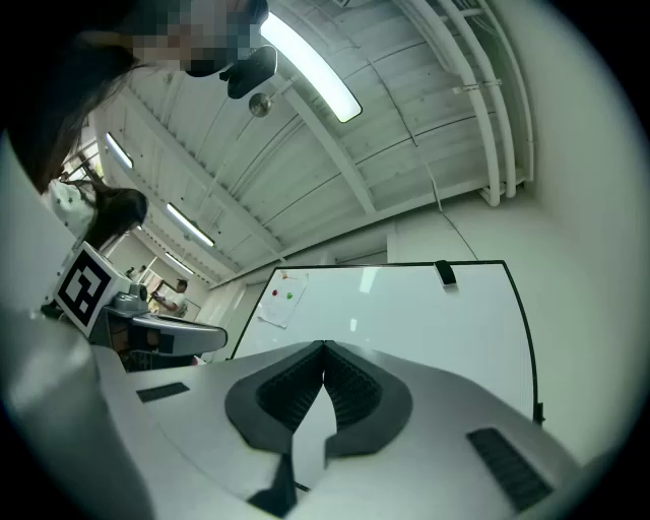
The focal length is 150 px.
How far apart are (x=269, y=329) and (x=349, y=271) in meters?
0.459

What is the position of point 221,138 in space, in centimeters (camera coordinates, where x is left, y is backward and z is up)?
(130.8, -140.1, 154.2)

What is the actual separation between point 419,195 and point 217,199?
265.5 centimetres

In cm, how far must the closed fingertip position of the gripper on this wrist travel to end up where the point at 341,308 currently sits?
51.6

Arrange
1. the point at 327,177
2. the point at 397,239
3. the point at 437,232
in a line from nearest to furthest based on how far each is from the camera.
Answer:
the point at 437,232 < the point at 397,239 < the point at 327,177

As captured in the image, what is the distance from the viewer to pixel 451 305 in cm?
44.5

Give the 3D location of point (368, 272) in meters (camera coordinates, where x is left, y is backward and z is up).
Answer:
(-0.194, -0.676, -0.057)

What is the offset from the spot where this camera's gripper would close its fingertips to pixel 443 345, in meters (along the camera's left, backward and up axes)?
(-0.381, -0.268, -0.219)

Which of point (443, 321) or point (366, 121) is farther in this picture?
point (366, 121)

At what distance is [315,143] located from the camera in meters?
1.340

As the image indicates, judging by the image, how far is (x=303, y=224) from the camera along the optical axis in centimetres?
222.8

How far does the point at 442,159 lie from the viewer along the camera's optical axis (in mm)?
1118

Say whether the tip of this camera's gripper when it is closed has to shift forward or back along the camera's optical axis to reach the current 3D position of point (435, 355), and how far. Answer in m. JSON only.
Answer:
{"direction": "forward", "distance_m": 0.259}

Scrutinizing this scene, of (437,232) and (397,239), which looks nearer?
(437,232)

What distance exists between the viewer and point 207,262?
4134 mm

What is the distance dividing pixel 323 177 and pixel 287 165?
1.453 feet

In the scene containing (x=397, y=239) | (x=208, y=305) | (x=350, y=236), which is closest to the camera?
(x=397, y=239)

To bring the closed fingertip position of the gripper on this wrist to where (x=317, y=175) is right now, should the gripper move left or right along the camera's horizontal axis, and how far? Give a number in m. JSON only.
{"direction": "left", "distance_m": 0.083}

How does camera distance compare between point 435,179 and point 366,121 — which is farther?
point 435,179

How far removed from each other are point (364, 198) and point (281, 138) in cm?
110.1

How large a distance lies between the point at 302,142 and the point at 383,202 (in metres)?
1.096

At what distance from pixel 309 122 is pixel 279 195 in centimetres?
105.4

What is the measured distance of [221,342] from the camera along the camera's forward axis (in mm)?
159

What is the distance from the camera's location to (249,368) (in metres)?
0.069

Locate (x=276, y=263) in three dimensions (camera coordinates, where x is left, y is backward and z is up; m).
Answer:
(0.902, -2.759, -0.062)

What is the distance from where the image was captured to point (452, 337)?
37.7cm

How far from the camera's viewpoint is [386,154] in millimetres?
1264
